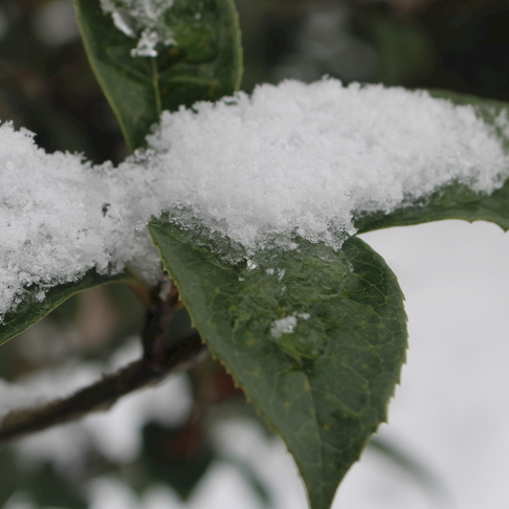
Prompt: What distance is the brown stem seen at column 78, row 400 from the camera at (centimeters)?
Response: Looks like 12.7 centimeters.

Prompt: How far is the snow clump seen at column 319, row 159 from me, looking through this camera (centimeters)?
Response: It's 11.7 centimeters away.

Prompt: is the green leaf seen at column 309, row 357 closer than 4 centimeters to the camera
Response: no

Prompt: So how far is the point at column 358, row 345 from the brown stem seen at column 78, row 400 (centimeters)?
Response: I'd say 4.8 centimeters.

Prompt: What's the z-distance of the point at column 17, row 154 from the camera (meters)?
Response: 0.114 meters or so.

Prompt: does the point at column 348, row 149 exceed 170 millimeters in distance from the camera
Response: no

